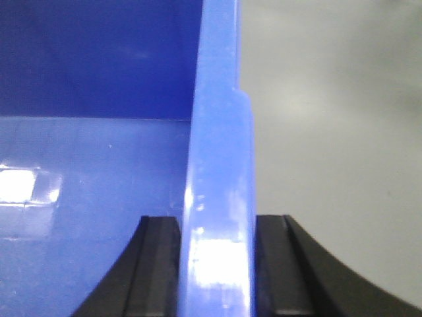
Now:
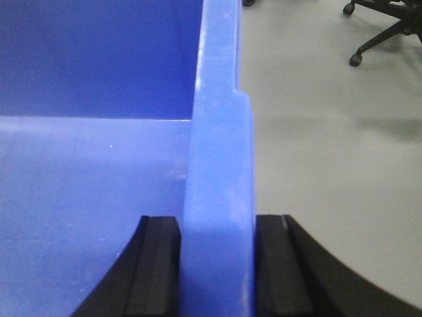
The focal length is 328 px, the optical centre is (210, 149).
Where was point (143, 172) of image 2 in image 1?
[142, 172]
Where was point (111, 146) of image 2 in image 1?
[110, 146]
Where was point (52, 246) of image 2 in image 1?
[51, 246]
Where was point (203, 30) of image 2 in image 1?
[203, 30]
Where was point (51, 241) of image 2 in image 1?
[49, 242]
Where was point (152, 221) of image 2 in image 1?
on the gripper
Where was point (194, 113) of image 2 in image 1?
[194, 114]
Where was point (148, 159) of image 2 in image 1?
[148, 159]
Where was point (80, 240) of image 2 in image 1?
[79, 241]
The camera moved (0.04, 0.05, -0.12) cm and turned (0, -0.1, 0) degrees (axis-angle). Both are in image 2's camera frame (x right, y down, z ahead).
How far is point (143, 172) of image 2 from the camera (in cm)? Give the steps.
Same point in image 1: (142, 172)
Lens distortion: small
Without the rotation = (142, 172) rotated by (0, 0.1, 0) degrees = (143, 172)
Shift in x = 143 − 143 = 0 px, too small to triangulate
Depth ≈ 30.4 cm
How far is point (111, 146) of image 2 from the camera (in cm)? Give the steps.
Same point in image 1: (110, 146)
Lens distortion: small
Without the rotation = (110, 146) rotated by (0, 0.1, 0) degrees = (111, 146)
Shift in x = 111 − 111 = 0 px, too small to triangulate
Depth ≈ 30.8 cm
